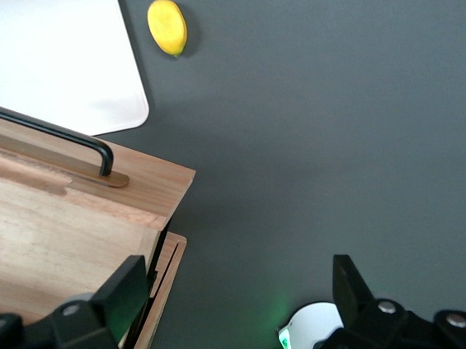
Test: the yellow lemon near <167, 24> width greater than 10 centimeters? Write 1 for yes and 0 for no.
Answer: 0
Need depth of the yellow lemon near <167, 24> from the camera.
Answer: Close to 49.2 centimeters.
